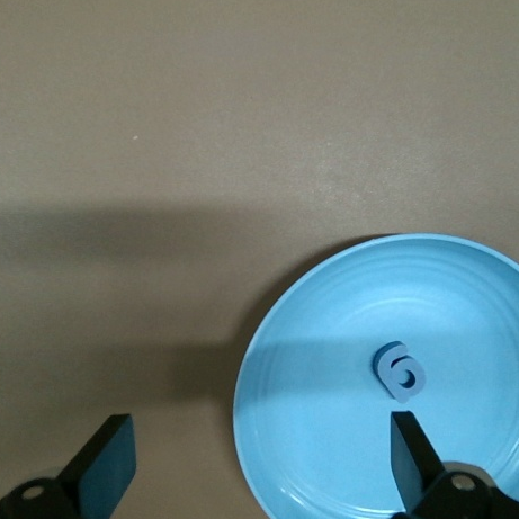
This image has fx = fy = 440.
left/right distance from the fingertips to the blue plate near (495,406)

Close to 137 mm to the right.

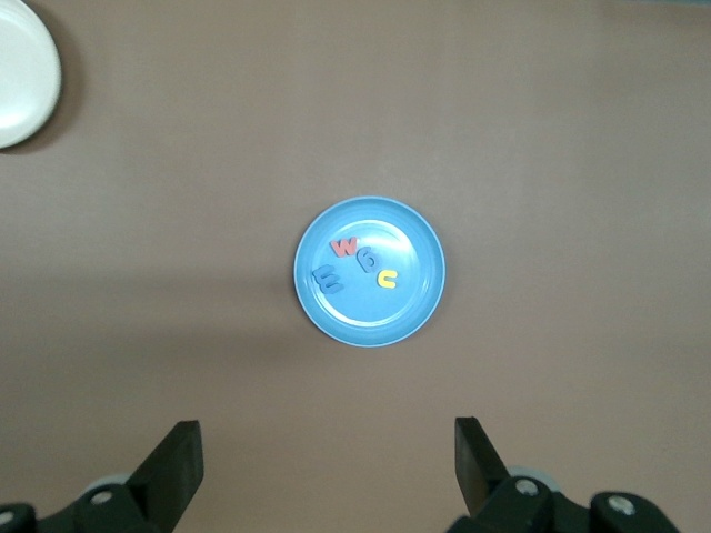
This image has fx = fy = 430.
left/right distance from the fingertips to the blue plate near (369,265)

Close to 30 mm to the right.

